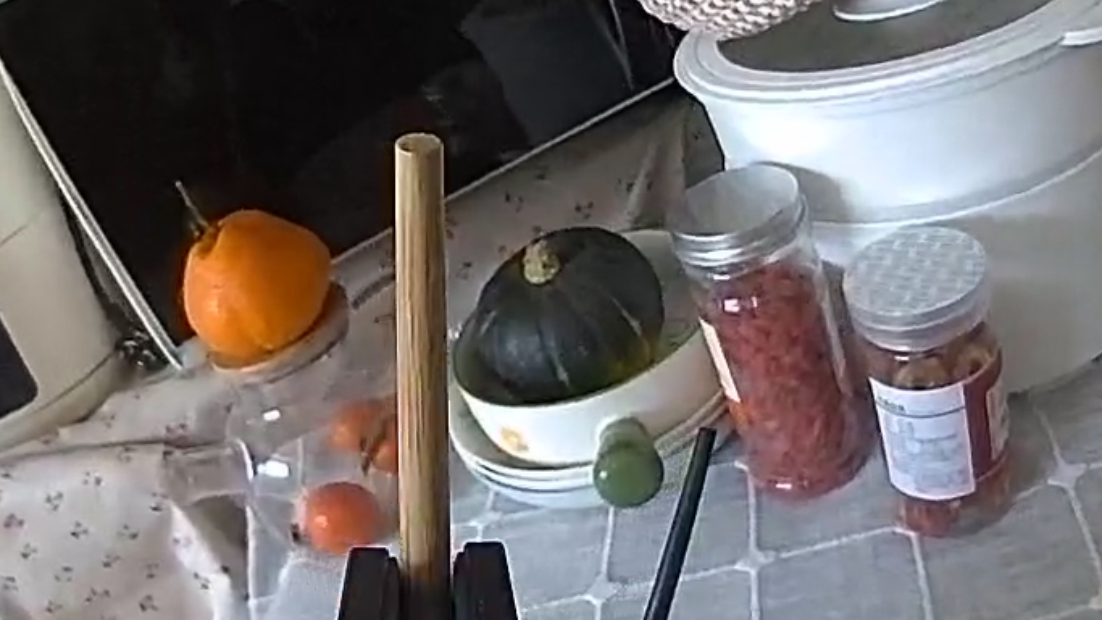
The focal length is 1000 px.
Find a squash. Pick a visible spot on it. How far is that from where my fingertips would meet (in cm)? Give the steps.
Where the fingertips would meet: pixel (439, 596), depth: about 12.9 cm
Squash: pixel (571, 312), depth: about 47.9 cm
Forward = object depth - fingertip depth = 47.9 - 12.9 = 35.0 cm
Right of the fingertips: about 6.7 cm
Down from the fingertips: about -4.1 cm
Total distance = sqrt(forward^2 + right^2 + down^2) = sqrt(35.0^2 + 6.7^2 + (-4.1)^2) = 35.9 cm
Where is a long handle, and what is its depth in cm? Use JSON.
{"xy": [420, 159], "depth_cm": 12.6}
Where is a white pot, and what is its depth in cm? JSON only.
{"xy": [967, 86], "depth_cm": 32.8}
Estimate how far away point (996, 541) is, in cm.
35.5
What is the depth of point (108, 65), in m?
0.532
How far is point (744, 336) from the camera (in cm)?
39.7
